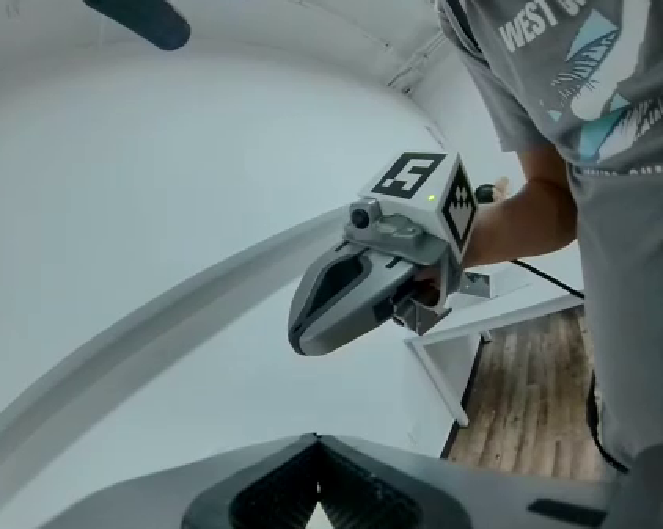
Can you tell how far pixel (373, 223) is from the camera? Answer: Depth: 21.3 cm.
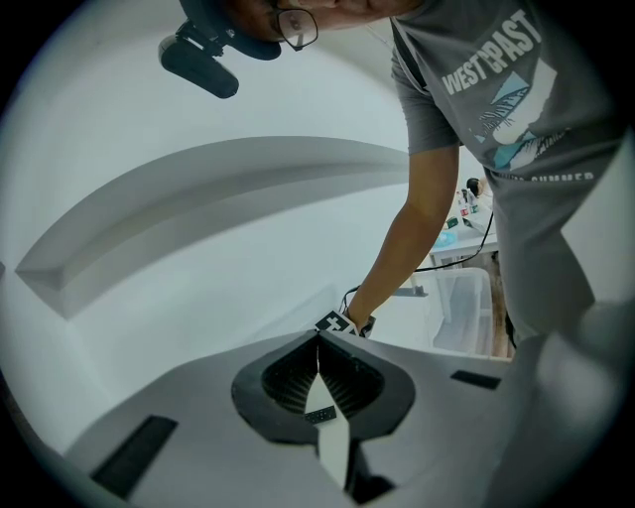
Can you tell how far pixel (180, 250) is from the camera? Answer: Depth: 29.5 cm.
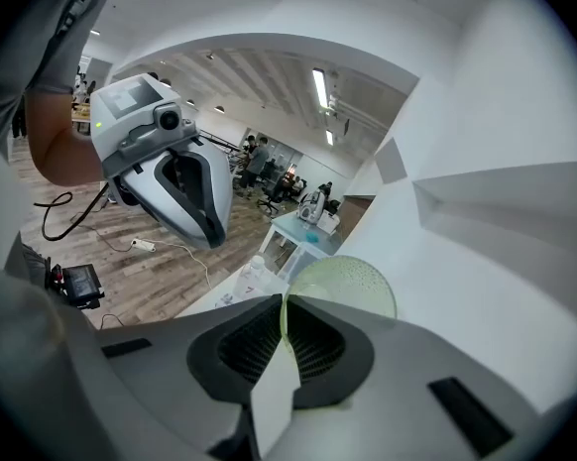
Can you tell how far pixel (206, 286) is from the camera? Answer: Depth: 125.0 cm.
